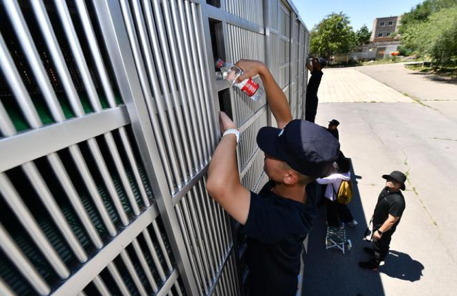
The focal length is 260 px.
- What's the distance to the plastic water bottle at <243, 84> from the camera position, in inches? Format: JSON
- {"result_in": 37.1}
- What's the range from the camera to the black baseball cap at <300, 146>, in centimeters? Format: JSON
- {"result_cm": 76.6}
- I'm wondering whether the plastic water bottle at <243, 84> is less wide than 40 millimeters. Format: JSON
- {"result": false}
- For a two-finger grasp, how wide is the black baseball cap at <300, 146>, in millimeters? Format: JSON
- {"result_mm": 149}
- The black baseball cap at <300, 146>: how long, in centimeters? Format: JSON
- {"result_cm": 25.2}
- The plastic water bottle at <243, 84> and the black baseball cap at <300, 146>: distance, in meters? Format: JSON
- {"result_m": 0.327}
